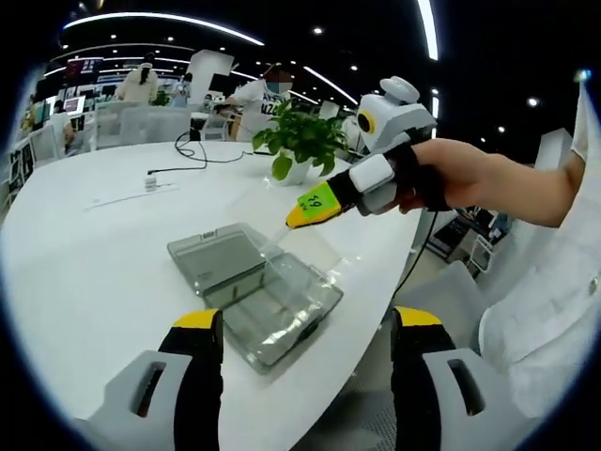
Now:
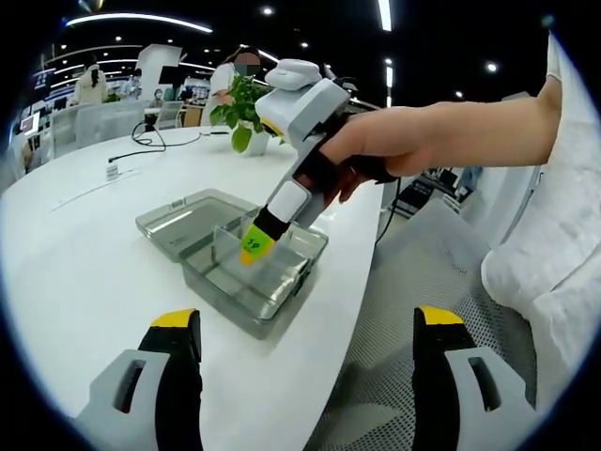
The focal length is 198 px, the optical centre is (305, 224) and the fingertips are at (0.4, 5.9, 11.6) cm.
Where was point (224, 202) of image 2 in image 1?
[253, 241]
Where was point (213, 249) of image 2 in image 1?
[235, 289]
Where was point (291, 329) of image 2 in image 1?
[292, 370]
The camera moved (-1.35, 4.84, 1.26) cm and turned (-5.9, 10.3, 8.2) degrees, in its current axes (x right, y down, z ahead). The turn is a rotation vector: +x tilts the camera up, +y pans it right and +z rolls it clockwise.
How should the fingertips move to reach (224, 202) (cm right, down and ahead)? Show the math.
Same point in image 1: (253, 241)
Lens distortion: too large to triangulate
Estimated depth ≈ 32.3 cm
Right of the camera ≈ -13.9 cm
Down from the camera ≈ -3.8 cm
From the fingertips = (right, down, depth) - fingertips = (-13.9, -3.8, 32.3) - (0.4, 5.9, 11.6) = (-14.3, -9.7, 20.7) cm
Between the fingers? no
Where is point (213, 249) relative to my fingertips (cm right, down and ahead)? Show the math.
Same point in image 1: (235, 289)
Lens distortion: too large to triangulate
Estimated depth ≈ 22.5 cm
Right of the camera ≈ -11.3 cm
Down from the camera ≈ 3.1 cm
From the fingertips = (right, down, depth) - fingertips = (-11.3, 3.1, 22.5) - (0.4, 5.9, 11.6) = (-11.7, -2.8, 10.9) cm
Between the fingers? no
